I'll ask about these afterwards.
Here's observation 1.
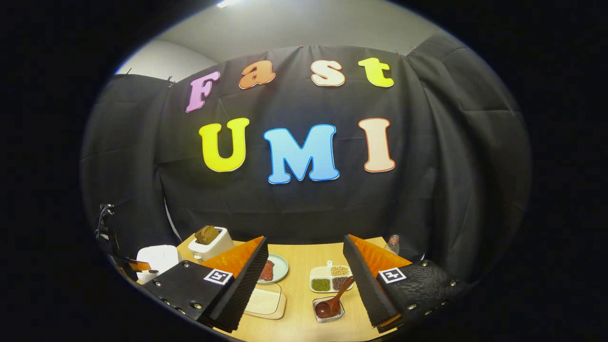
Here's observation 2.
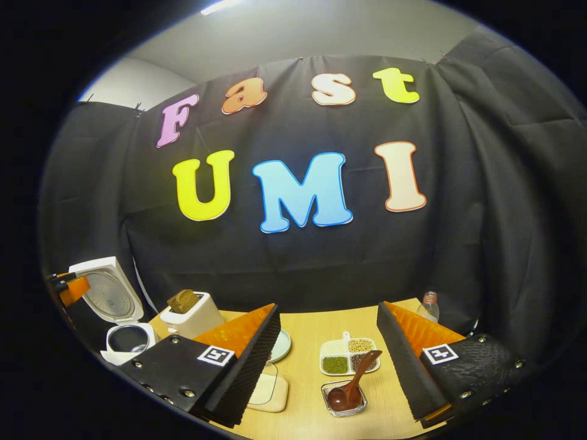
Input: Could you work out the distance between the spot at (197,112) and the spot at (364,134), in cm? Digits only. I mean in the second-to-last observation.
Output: 94
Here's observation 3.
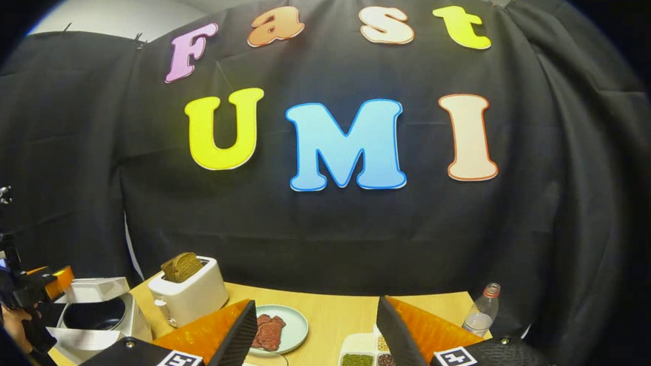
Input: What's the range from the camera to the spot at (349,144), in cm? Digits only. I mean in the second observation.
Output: 65
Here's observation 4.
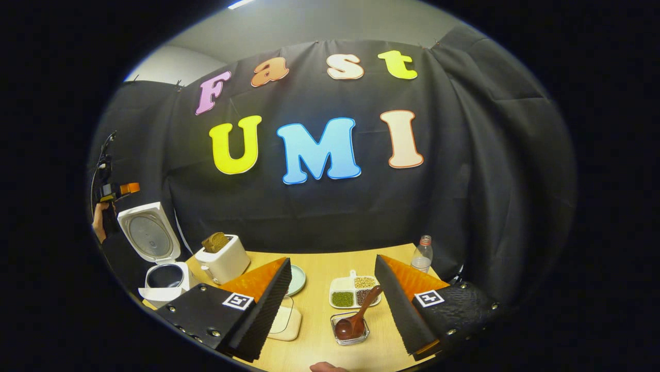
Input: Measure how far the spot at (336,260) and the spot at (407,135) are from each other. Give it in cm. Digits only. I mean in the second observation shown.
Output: 62
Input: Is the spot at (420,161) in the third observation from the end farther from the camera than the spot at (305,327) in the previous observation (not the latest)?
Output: yep
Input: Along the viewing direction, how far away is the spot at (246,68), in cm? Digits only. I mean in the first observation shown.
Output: 65
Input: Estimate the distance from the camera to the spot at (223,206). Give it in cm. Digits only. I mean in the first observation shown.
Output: 71
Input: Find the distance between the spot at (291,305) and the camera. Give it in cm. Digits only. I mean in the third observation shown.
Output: 57
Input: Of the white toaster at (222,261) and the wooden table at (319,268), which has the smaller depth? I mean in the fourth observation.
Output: white toaster
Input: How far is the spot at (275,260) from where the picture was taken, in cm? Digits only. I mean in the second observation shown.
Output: 71
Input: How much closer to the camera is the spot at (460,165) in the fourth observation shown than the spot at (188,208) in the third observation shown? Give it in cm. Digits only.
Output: 16
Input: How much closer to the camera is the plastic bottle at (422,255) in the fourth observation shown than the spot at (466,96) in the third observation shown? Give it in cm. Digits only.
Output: 25
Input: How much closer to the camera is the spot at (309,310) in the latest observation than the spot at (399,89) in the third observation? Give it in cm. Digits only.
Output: 29
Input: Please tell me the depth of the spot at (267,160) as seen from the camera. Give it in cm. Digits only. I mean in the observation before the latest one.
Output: 70
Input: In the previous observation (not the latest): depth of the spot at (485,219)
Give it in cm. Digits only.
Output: 59
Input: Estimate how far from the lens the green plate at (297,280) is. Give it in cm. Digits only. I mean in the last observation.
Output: 48
